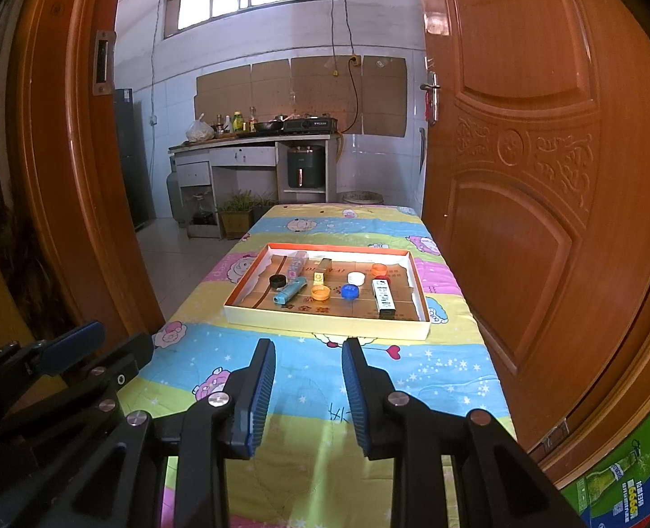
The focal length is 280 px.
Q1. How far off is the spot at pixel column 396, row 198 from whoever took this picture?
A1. 2.1 m

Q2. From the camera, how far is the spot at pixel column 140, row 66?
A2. 1.8 m

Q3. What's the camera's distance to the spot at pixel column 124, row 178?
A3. 2.1 m

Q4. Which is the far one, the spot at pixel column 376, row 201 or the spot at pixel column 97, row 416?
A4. the spot at pixel column 376, row 201

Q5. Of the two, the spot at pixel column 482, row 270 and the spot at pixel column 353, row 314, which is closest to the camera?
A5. the spot at pixel column 353, row 314

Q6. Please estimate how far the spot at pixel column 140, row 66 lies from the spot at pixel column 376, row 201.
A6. 2.8 m

